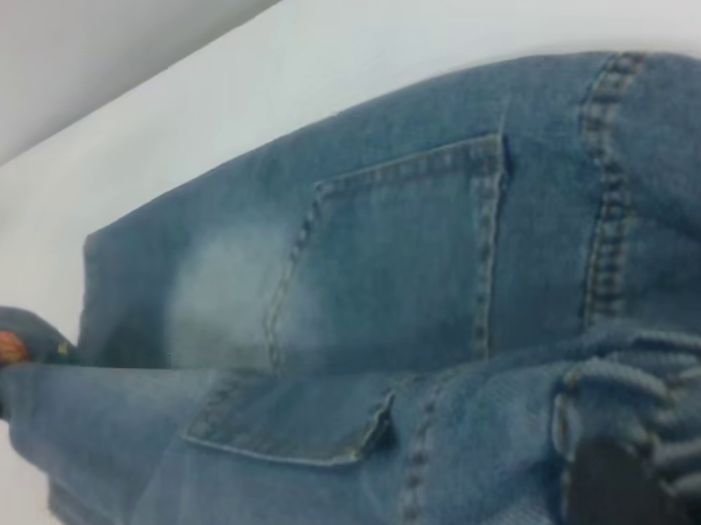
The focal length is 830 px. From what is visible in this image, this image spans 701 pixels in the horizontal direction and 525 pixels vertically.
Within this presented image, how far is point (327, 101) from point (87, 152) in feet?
1.023

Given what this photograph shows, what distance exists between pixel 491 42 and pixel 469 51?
0.011m

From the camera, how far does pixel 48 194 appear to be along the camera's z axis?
2.270ft

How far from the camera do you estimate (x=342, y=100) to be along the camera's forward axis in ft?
1.227

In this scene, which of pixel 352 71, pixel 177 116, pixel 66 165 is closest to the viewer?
pixel 352 71

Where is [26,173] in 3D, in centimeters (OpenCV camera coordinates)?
(-29.4, -8.1, 75.5)

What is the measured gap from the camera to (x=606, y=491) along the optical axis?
0.352 ft

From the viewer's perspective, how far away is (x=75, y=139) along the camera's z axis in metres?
0.660

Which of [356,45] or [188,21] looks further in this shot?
[188,21]

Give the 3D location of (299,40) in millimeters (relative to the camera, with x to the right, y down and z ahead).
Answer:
(-25, -110, 413)

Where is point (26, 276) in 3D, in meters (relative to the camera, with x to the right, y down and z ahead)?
(-0.275, 0.012, 0.704)

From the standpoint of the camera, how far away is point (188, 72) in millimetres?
510

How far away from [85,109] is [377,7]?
0.377 m

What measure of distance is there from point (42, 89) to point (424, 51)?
40.5 cm

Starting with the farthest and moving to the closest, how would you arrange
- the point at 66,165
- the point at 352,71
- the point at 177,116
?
the point at 66,165 > the point at 177,116 > the point at 352,71

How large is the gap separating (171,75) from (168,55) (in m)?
0.040

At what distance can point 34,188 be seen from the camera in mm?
727

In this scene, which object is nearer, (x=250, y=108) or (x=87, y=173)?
(x=250, y=108)

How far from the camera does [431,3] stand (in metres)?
0.337

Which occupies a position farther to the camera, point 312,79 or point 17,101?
point 17,101

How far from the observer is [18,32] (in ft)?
1.807

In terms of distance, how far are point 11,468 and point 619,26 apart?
0.564 meters

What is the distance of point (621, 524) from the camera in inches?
3.88
